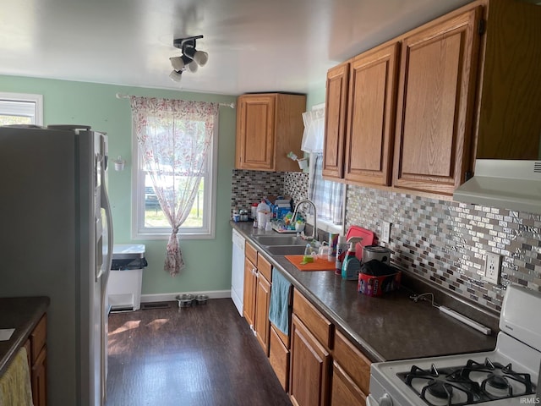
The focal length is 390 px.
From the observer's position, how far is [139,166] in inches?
157

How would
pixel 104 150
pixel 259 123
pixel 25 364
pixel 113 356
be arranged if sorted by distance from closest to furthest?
pixel 25 364 → pixel 104 150 → pixel 113 356 → pixel 259 123

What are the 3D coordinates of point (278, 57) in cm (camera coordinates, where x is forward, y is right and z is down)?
(260, 5, -96)

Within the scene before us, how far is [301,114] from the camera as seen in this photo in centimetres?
380

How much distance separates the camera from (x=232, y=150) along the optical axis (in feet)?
14.0

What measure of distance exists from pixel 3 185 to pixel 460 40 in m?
2.09

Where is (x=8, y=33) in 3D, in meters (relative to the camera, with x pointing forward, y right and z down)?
(2.28, -1.53, -0.99)

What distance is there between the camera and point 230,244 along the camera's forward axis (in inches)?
172

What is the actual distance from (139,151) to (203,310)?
5.72 feet

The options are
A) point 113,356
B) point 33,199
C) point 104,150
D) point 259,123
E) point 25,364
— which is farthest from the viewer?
point 259,123

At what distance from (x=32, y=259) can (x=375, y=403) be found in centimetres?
167

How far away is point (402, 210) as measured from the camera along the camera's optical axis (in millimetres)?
2264

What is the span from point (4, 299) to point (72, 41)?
1.57m

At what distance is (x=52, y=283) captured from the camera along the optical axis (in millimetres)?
1927

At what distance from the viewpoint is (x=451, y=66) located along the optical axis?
1.54 metres

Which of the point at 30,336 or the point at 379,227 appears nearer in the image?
the point at 30,336

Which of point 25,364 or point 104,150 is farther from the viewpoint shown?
point 104,150

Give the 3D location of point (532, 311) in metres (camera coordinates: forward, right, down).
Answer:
(1.31, 0.88, 0.36)

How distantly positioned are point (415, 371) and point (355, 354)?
13.7 inches

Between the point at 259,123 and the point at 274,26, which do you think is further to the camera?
the point at 259,123

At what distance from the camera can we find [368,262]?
2.10m

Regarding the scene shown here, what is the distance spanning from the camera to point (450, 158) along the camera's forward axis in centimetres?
154

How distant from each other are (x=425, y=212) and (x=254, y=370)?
5.71ft
